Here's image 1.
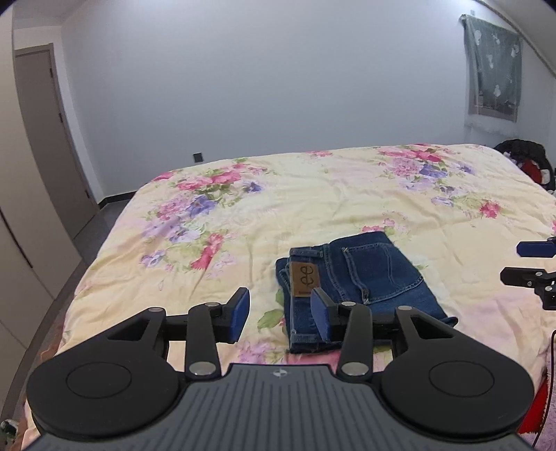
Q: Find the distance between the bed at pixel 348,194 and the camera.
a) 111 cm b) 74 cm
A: b) 74 cm
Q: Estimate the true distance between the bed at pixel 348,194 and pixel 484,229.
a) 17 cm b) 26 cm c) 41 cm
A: c) 41 cm
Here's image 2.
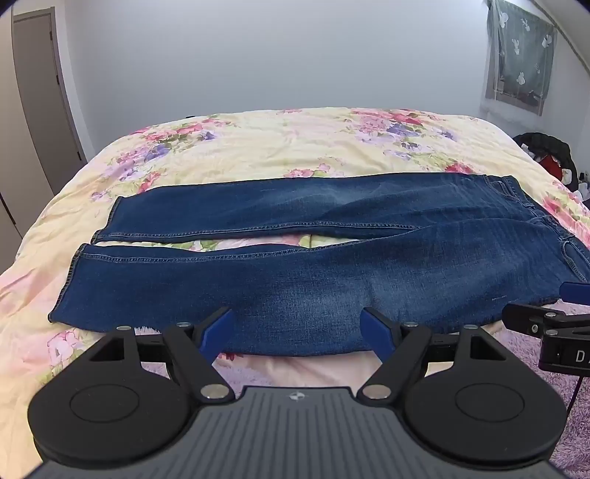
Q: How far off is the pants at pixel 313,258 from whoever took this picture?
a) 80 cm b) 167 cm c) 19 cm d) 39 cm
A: d) 39 cm
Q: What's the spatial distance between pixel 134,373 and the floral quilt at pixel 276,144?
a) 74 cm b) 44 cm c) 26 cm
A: a) 74 cm
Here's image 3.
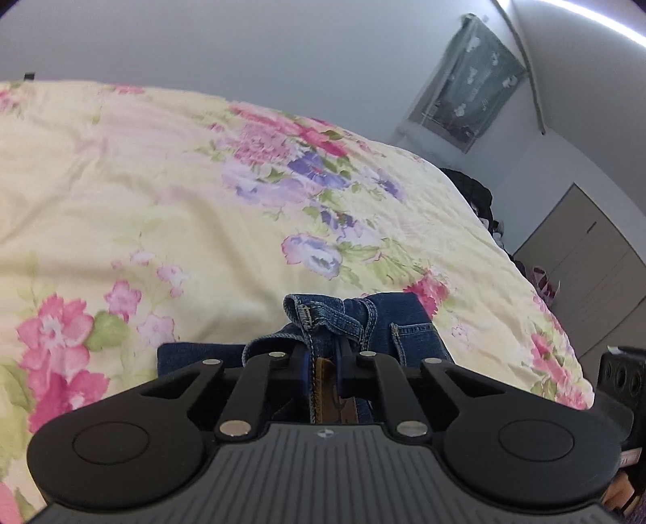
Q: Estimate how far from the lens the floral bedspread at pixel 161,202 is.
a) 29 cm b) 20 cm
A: a) 29 cm
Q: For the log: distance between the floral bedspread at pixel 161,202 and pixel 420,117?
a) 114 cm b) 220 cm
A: b) 220 cm
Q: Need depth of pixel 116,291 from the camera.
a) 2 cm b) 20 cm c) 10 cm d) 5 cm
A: b) 20 cm
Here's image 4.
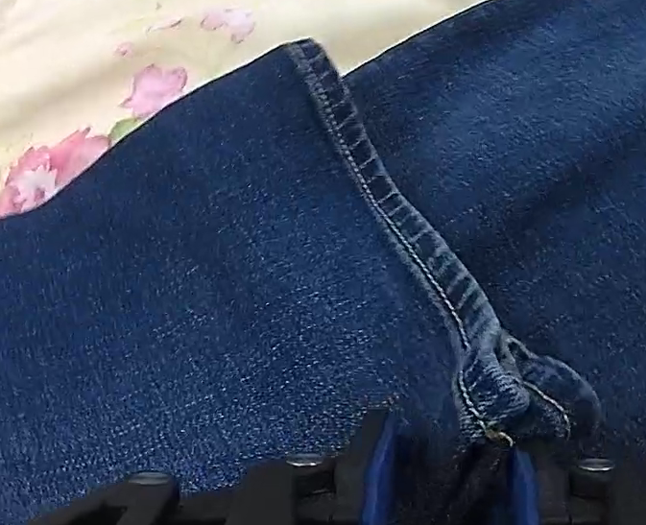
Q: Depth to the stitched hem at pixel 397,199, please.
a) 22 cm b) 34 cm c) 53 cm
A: a) 22 cm
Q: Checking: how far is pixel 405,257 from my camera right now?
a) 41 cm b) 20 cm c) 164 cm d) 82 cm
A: b) 20 cm
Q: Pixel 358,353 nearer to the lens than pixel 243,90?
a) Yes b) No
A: a) Yes
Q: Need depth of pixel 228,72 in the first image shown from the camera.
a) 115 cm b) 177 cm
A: b) 177 cm
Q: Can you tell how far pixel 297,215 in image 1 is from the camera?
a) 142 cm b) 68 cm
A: b) 68 cm
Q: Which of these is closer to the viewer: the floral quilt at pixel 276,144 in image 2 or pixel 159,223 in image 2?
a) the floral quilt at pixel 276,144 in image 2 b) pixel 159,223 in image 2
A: b) pixel 159,223 in image 2
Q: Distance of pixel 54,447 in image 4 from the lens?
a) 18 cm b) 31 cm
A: a) 18 cm
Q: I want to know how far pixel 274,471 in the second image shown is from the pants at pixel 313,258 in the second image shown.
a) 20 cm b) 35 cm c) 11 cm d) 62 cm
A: b) 35 cm
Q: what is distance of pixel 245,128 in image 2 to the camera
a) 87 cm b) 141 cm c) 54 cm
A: a) 87 cm
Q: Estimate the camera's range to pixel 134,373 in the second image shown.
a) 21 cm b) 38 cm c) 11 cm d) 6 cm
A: d) 6 cm
